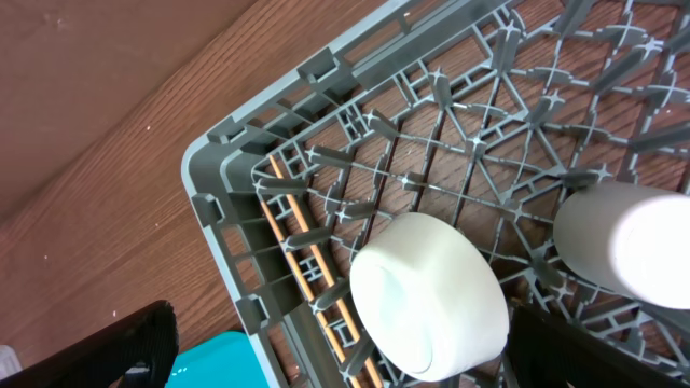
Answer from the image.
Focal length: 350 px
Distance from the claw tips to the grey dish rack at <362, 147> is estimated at 10 in.
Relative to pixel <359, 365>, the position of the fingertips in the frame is higher.
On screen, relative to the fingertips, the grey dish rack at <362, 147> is higher.
